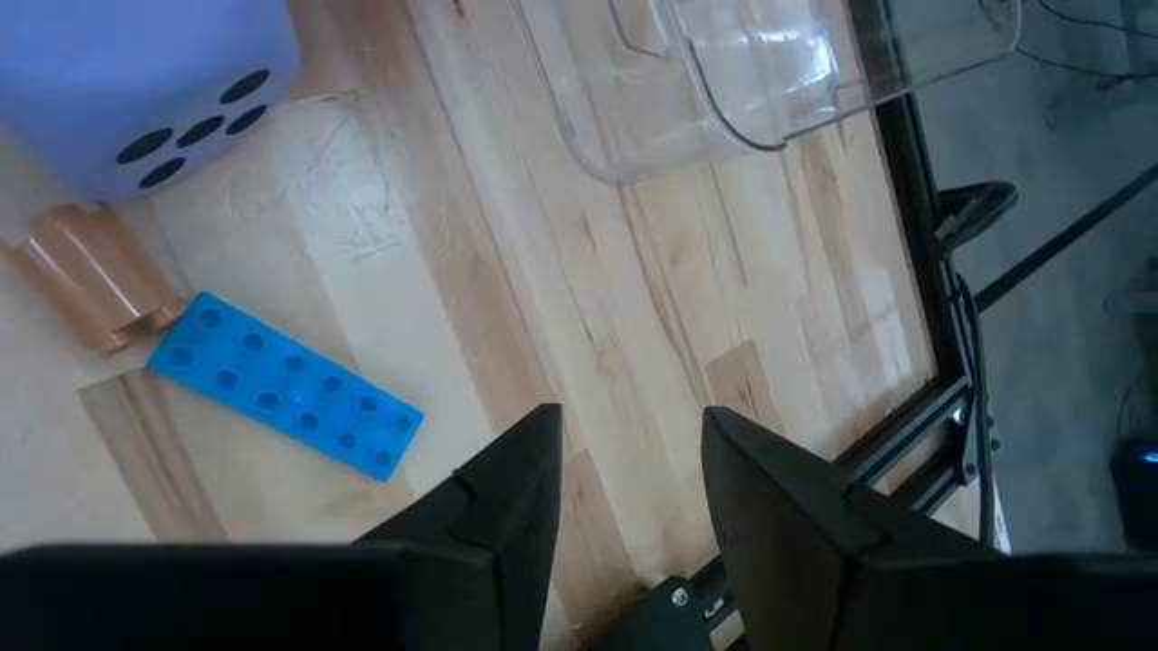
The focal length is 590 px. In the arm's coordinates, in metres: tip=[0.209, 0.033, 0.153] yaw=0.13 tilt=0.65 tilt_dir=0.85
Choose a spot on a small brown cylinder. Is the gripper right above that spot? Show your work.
Small brown cylinder: at (82, 259)
Spot straight below the gripper: (410, 387)
Gap right in the image ~ -0.109 m
Gap up in the image ~ 0.043 m
Image right, in the arm's axes = (cos(yaw), sin(yaw)) = (cos(0.13), sin(0.13)) = (0.992, 0.130)
Image up, in the arm's axes = (-sin(yaw), cos(yaw)) = (-0.130, 0.992)
Move = gap right * image right + gap up * image up = -0.109 * (0.992, 0.130) + 0.043 * (-0.130, 0.992) = (-0.114, 0.028) m
Goal = tip + move = (0.209, 0.033) + (-0.114, 0.028) = (0.095, 0.061) m
Distance to move = sqrt((-0.114)**2 + 0.028**2) = 0.117 m
Lined up (within 0.02 m)? 0.117 >= 0.02, so no
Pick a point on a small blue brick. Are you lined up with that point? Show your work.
Small blue brick: at (223, 353)
Spot straight below the gripper: (410, 387)
Gap right in the image ~ -0.071 m
Gap up in the image ~ 0.014 m
Image right, in the arm's axes = (cos(yaw), sin(yaw)) = (cos(0.13), sin(0.13)) = (0.992, 0.130)
Image up, in the arm's axes = (-sin(yaw), cos(yaw)) = (-0.130, 0.992)
Move = gap right * image right + gap up * image up = -0.071 * (0.992, 0.130) + 0.014 * (-0.130, 0.992) = (-0.072, 0.005) m
Goal = tip + move = (0.209, 0.033) + (-0.072, 0.005) = (0.137, 0.038) m
Distance to move = sqrt((-0.072)**2 + 0.005**2) = 0.072 m
Lined up (within 0.02 m)? 0.072 >= 0.02, so no
